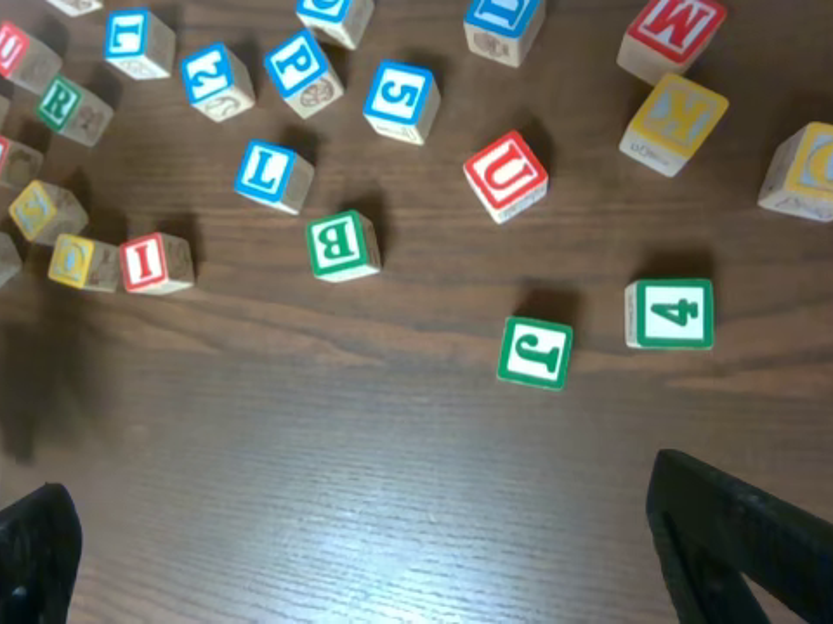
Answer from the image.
- If the robot grabbed the blue-lettered cube at (276,174) when it meant to grab the yellow-topped cube at (682,111), did it err to the right or left?
- left
- Dragging the yellow-topped cube at (682,111) to the left in the image: toward the centre or away from the centre?
- toward the centre
